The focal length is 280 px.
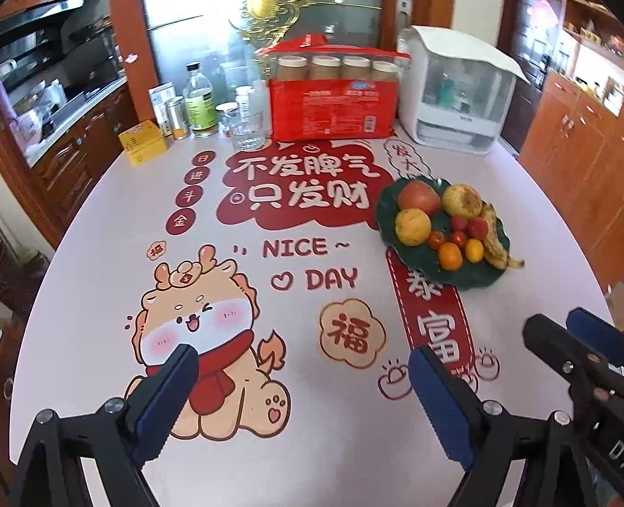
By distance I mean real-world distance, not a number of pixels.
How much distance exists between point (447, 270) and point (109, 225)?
1.923 feet

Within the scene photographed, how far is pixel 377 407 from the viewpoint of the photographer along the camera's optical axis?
0.861 ft

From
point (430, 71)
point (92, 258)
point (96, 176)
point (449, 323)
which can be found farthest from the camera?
point (96, 176)

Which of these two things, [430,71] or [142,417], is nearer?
[142,417]

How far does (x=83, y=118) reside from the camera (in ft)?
3.502

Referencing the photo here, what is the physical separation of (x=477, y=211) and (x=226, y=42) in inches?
26.93

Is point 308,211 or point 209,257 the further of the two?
point 308,211

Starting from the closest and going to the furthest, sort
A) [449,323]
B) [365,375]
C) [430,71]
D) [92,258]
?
1. [365,375]
2. [449,323]
3. [92,258]
4. [430,71]

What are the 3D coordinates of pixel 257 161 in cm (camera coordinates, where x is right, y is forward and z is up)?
(-10.9, 54.4, 18.9)

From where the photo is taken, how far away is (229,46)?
0.546 m

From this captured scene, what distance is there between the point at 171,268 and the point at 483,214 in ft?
1.655

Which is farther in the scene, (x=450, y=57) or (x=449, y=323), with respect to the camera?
(x=450, y=57)

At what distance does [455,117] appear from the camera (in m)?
0.517

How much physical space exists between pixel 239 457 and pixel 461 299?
343 millimetres

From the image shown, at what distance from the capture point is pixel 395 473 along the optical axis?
215 millimetres

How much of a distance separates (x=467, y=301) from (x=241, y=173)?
0.452m

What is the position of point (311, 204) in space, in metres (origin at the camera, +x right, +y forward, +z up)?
(0.000, 0.458, 0.082)

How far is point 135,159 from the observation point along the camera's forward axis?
0.550 metres

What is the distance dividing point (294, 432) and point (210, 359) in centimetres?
12.8

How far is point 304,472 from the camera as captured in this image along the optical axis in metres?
0.218

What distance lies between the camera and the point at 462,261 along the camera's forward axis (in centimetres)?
35.3

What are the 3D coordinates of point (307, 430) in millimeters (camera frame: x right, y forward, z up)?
(-3, 247, -181)

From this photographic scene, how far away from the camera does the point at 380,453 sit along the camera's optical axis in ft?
0.753
